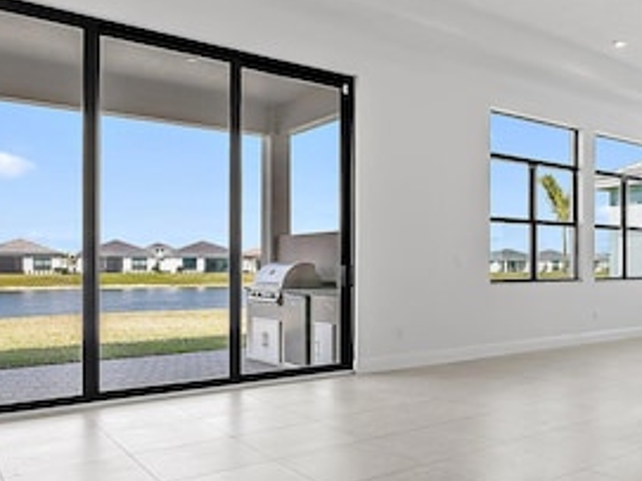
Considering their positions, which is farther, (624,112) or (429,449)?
(624,112)

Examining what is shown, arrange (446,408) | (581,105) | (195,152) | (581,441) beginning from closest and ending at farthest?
(581,441) → (446,408) → (195,152) → (581,105)

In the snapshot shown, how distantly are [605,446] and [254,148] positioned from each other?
4.71m

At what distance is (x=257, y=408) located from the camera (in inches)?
195

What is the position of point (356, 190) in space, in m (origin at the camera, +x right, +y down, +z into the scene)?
(0.39, -0.46, 6.48)

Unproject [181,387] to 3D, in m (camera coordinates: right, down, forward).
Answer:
(-1.07, 1.20, 5.56)

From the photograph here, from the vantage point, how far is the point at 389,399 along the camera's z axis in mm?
5132

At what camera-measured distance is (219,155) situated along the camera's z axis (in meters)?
6.04

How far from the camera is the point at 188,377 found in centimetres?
635

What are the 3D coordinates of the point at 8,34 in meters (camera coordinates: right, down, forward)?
(-2.48, -1.66, 6.10)

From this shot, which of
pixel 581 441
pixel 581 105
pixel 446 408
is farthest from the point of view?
pixel 581 105

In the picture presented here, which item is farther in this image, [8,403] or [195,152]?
[195,152]

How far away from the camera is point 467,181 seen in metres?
7.25

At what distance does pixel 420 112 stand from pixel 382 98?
0.50 meters

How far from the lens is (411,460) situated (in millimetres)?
3478

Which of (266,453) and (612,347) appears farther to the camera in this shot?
(612,347)

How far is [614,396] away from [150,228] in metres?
4.49

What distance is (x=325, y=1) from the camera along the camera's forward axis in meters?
5.85

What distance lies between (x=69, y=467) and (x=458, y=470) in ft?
6.57

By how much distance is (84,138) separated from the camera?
17.3ft

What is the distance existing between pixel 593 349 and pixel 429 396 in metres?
3.64

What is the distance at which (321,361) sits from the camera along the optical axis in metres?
6.83

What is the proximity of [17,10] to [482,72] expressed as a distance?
4.51 metres
